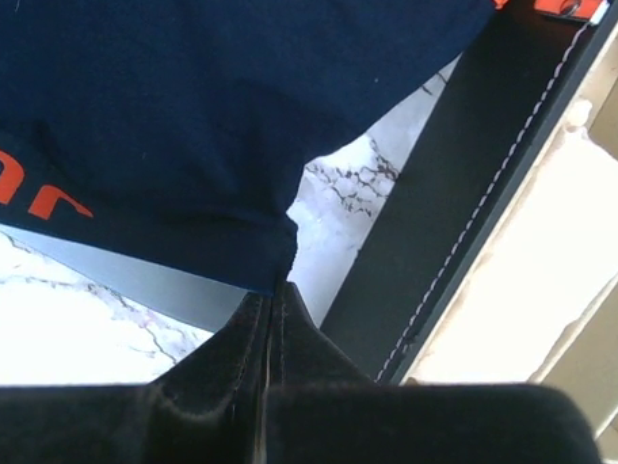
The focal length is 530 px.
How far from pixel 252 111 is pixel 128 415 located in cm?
14.1

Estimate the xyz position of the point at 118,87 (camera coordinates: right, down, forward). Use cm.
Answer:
(-5.5, -4.1, 15.0)

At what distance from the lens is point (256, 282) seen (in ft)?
0.510

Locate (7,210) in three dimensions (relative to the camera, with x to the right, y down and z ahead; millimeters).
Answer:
(-83, -6, 143)

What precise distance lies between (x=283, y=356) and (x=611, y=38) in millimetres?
120

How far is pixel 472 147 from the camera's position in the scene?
0.545ft

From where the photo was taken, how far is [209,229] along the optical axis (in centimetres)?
17.2

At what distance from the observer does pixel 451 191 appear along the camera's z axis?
0.169m

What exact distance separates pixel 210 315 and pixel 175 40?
0.096 m

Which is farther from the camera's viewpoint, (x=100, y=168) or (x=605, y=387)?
(x=605, y=387)

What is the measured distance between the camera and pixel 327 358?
0.089 metres

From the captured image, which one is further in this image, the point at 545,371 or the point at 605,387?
the point at 605,387

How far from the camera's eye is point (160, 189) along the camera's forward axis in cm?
16.6

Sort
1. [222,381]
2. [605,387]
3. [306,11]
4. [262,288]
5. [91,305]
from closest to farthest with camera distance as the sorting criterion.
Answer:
[222,381]
[262,288]
[306,11]
[91,305]
[605,387]

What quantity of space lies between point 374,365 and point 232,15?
120 mm

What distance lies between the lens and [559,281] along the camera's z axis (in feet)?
0.575

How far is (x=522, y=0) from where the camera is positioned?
0.528ft

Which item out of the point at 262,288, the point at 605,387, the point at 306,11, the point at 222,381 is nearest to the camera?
the point at 222,381

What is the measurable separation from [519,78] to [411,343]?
0.087 metres

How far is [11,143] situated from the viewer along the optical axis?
0.487ft

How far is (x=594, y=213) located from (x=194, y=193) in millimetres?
125

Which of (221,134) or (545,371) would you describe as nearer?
(221,134)

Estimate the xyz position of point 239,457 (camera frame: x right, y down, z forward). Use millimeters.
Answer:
(-7, 23, 55)
